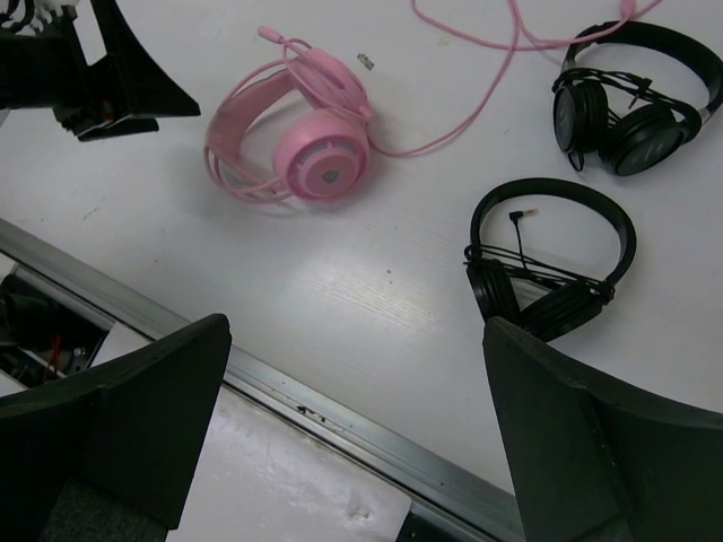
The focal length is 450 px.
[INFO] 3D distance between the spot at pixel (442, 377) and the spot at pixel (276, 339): 0.186 m
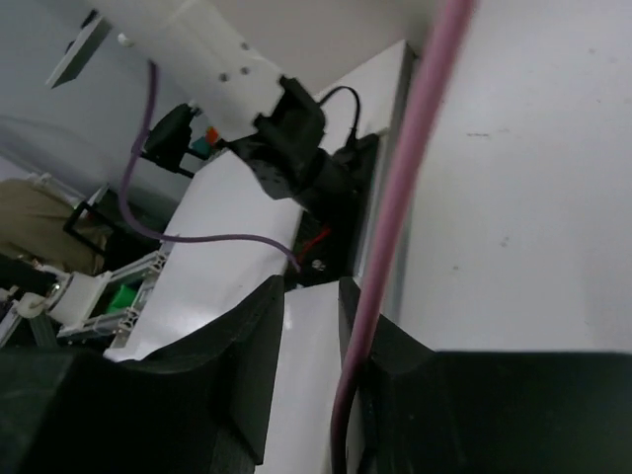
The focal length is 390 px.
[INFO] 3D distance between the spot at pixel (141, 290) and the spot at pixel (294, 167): 0.586 m
